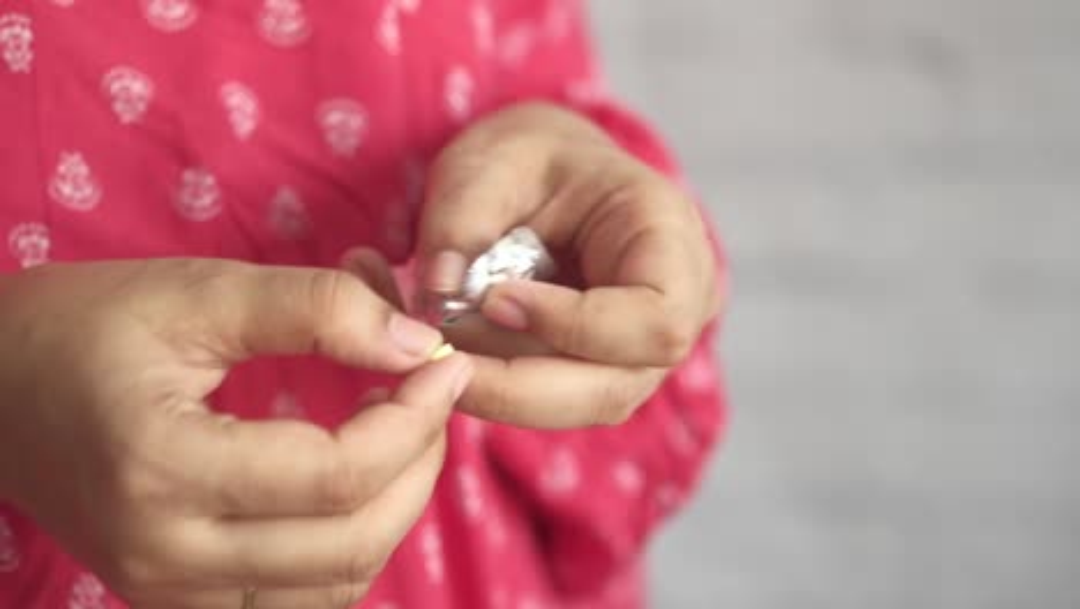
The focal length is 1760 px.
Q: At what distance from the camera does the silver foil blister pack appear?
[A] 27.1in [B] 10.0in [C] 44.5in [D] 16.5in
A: D
